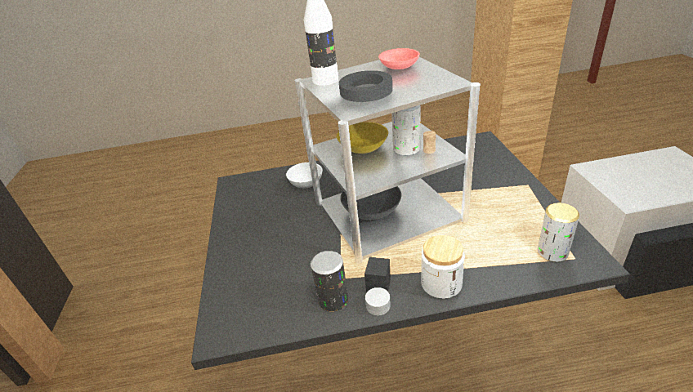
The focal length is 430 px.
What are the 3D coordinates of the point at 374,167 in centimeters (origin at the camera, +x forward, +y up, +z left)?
(101.2, 6.6, -6.6)

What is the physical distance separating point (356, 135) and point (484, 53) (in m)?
1.709

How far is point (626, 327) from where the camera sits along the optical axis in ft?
6.174

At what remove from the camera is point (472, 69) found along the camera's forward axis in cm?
269.4

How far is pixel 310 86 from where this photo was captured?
0.985 meters

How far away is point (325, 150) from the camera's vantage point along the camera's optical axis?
1100mm

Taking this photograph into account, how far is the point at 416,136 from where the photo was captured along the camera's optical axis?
3.328 feet

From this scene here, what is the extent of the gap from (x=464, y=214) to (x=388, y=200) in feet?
0.678

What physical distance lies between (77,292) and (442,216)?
2.202 meters

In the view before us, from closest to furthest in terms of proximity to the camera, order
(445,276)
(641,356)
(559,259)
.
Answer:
(445,276) < (559,259) < (641,356)

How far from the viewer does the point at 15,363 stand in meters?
1.894

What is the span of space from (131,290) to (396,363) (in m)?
1.492

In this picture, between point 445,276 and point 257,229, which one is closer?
point 445,276

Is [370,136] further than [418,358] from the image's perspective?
No

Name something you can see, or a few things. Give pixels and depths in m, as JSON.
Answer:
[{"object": "cylinder", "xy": [429, 142], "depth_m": 1.022}, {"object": "bowl", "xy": [399, 56], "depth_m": 1.055}, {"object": "jar", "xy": [442, 266], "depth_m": 0.865}]

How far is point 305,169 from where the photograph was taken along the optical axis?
1352mm

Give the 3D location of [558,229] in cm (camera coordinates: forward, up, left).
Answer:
(91.5, -7.0, -44.8)

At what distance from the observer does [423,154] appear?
1038mm
